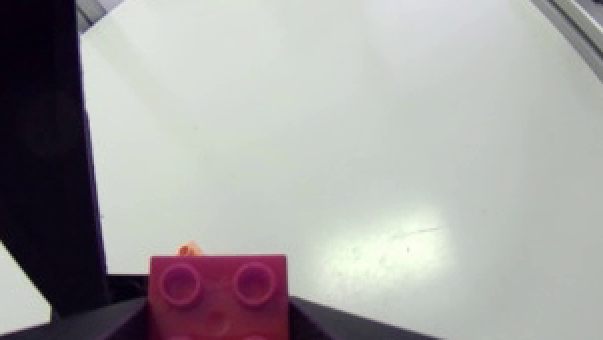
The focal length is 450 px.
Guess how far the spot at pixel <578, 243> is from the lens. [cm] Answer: 19.5 cm
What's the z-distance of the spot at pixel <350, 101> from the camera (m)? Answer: 0.334 m
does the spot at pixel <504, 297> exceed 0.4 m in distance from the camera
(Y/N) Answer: N
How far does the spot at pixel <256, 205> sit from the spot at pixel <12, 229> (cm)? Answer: 22.4 cm
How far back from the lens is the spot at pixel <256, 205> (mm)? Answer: 302 mm
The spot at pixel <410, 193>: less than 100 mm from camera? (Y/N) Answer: N
